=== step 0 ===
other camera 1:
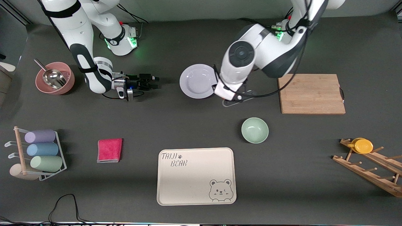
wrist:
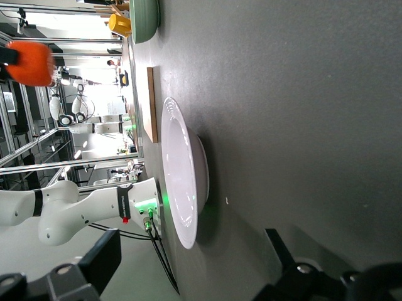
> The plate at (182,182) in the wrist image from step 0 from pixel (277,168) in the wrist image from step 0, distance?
0.256 meters
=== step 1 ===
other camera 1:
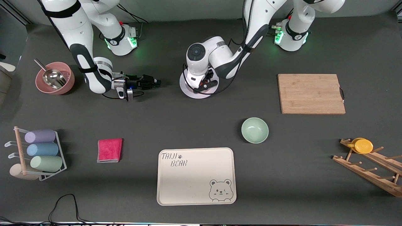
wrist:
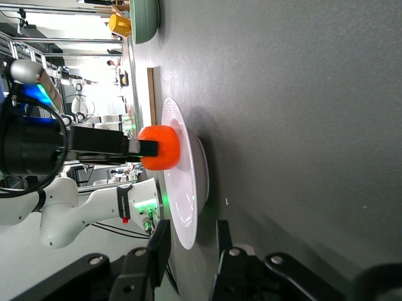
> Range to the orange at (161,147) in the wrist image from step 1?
0.354 meters
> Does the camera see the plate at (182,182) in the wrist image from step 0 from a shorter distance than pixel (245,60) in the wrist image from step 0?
no
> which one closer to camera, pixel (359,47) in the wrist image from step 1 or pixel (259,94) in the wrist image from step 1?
pixel (359,47) in the wrist image from step 1
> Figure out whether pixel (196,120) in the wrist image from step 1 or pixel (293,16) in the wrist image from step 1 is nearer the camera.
pixel (293,16) in the wrist image from step 1
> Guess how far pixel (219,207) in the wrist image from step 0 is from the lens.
0.298 meters
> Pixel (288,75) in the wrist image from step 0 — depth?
0.152 meters
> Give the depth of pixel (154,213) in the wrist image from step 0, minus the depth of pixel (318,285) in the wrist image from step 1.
0.775 meters
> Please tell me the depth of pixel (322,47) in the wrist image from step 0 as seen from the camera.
0.125 meters
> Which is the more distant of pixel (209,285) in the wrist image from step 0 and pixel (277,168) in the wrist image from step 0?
pixel (209,285) in the wrist image from step 0
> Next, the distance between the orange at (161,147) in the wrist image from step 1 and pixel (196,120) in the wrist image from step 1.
0.064 meters
